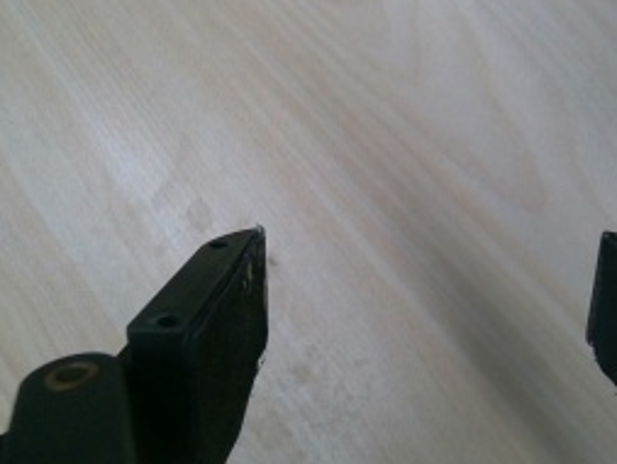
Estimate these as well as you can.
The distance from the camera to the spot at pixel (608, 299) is 88 mm.
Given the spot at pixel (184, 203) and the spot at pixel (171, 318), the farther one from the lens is the spot at pixel (184, 203).
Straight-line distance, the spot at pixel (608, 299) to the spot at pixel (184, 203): 135 mm.
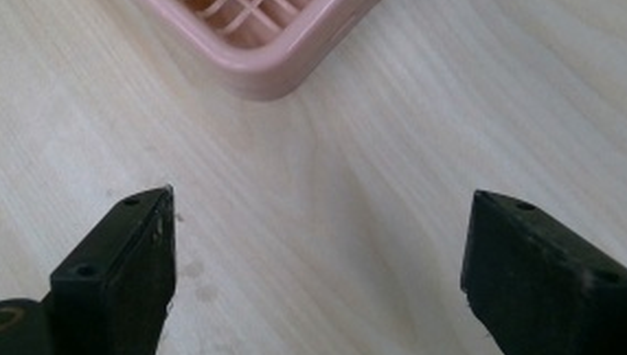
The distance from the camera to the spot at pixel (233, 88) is 173 mm.
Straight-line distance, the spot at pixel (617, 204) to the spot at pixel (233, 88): 143 mm.
